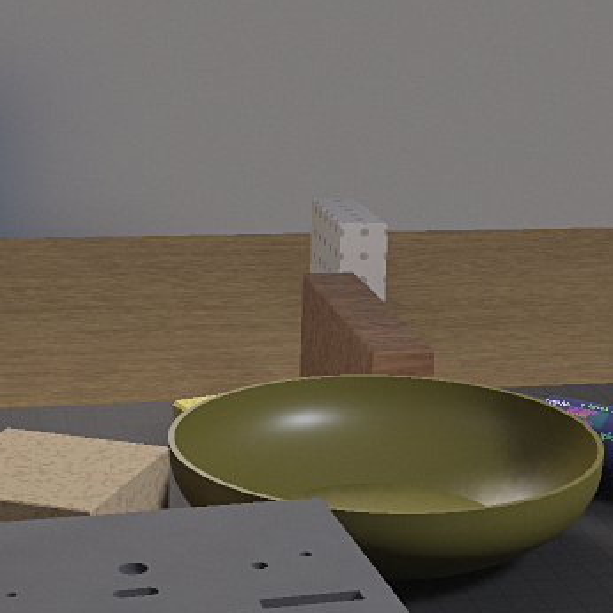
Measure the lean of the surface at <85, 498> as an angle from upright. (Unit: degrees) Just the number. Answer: 89
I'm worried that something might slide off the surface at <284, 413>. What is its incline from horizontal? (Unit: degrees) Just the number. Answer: 68
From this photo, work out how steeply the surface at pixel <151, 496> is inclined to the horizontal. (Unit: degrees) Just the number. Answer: 90
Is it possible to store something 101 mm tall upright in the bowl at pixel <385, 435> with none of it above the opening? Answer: no
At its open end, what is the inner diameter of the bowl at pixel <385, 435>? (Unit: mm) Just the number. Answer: 218
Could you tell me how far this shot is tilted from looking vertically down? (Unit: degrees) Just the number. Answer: 76
